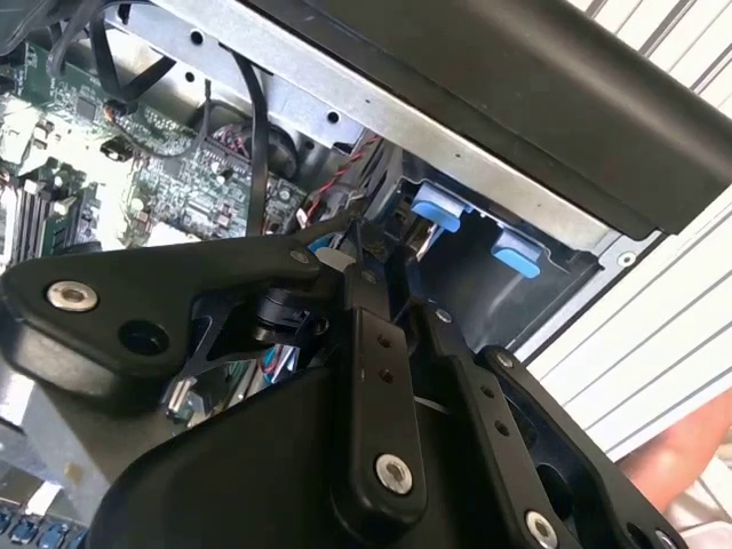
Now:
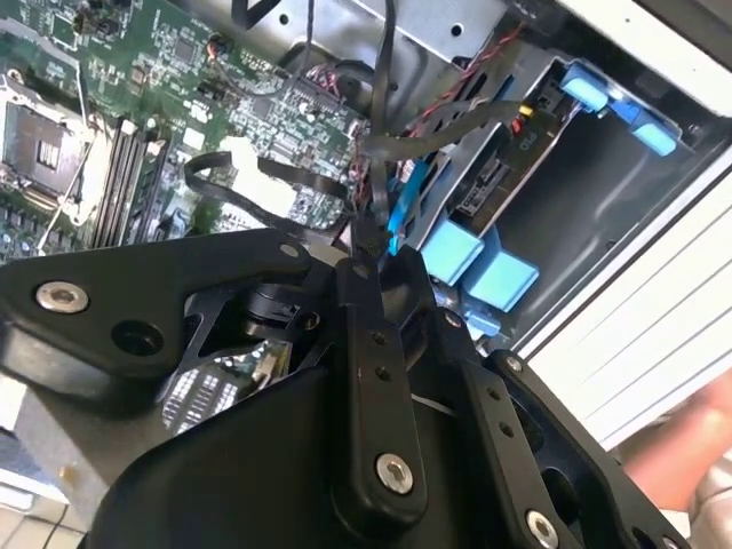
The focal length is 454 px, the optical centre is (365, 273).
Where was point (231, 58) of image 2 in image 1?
[136, 117]
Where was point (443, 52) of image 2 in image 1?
[322, 137]
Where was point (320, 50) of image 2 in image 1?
[232, 108]
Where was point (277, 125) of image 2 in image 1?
[190, 183]
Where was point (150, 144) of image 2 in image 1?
[56, 204]
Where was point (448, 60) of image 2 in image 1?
[329, 145]
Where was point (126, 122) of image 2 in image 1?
[28, 182]
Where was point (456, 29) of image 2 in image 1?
[333, 115]
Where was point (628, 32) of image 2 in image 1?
[461, 166]
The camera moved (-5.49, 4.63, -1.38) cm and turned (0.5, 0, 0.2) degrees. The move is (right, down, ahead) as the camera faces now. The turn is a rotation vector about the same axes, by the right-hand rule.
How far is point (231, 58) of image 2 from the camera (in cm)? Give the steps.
Same point in image 1: (136, 117)
Lens distortion: small
Corrected for the turn = (136, 117) rotated by (-0.5, 0, -0.2) degrees = (136, 122)
Parallax in x = 136 - 231 = -95 px
Pixels from centre = 136 - 365 = -229 px
Depth = (focal length * move right - pixels from centre * move ahead) / parallax = (454 * (-5.49) - (-229) * (-1.38)) / (-95) = (-2492.46 - 316.02) / (-95) = -2808.48 / (-95) = 29.6 cm
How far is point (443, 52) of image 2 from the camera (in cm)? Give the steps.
Same point in image 1: (322, 137)
Lens distortion: small
Corrected for the turn = (322, 137) rotated by (-0.5, 0, -0.2) degrees = (322, 141)
Parallax in x = 322 - 443 = -121 px
Pixels from centre = 322 - 365 = -43 px
Depth = (focal length * move right - pixels from centre * move ahead) / parallax = (454 * (-5.49) - (-43) * (-1.38)) / (-121) = (-2492.46 - 59.34) / (-121) = -2551.8 / (-121) = 21.1 cm
